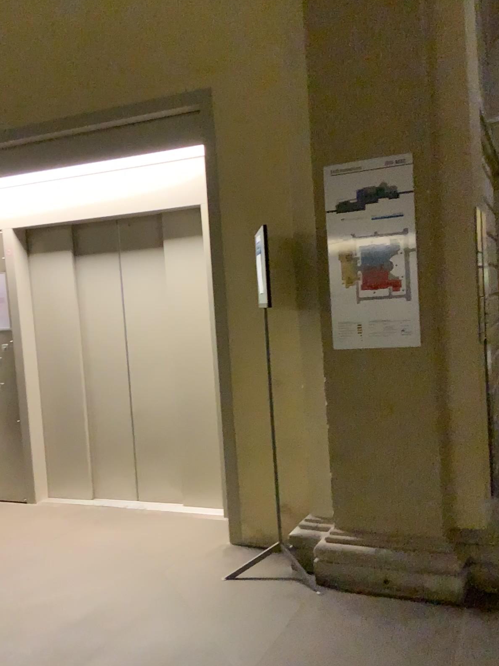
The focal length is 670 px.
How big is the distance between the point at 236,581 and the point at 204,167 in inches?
92.9

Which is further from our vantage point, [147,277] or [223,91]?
[147,277]

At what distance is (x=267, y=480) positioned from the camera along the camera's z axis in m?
3.93

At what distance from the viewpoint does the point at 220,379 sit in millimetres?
3933

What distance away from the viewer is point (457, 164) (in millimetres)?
3278

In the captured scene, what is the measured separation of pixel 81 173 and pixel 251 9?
1.60 m

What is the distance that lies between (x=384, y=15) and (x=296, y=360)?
5.89ft

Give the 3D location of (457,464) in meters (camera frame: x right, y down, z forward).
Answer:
(1.03, 0.65, 3.33)

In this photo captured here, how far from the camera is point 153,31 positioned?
4023 mm

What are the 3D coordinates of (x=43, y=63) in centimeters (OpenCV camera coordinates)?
(-134, -175, 435)

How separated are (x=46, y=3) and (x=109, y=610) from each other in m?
3.68

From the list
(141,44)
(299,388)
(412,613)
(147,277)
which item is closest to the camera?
(412,613)

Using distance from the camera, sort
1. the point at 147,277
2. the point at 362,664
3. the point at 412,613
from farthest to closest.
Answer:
1. the point at 147,277
2. the point at 412,613
3. the point at 362,664

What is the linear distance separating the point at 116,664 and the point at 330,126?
260cm

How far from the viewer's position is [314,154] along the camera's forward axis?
3.34m

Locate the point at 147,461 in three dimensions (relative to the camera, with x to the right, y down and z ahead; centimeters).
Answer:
(-75, 95, 493)

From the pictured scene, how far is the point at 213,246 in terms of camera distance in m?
3.94

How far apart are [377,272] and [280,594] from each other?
1636mm

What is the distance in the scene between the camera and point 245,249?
3854 mm

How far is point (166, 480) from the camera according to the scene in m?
4.87

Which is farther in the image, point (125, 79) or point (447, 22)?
point (125, 79)

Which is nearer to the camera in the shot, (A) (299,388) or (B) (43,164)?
(A) (299,388)

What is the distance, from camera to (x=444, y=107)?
3.22 meters
